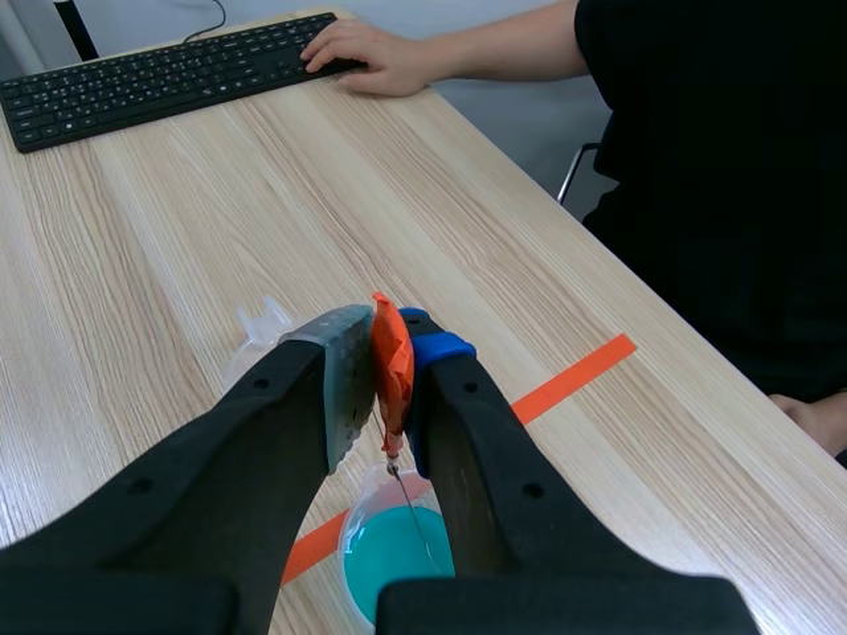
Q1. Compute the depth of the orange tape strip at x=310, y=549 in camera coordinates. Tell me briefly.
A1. 14.0 inches from the camera.

